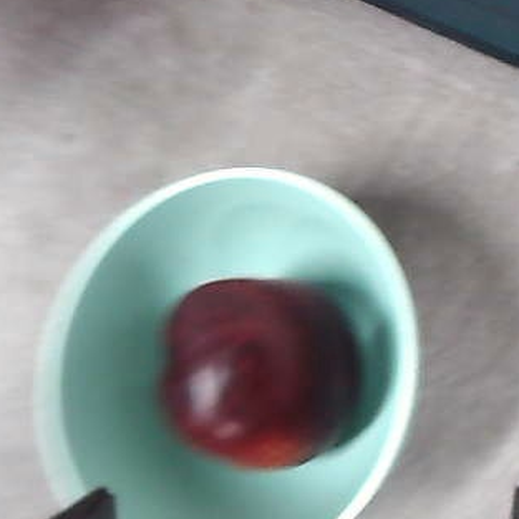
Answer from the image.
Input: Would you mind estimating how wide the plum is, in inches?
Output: 2.5 inches
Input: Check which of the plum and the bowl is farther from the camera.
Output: The bowl
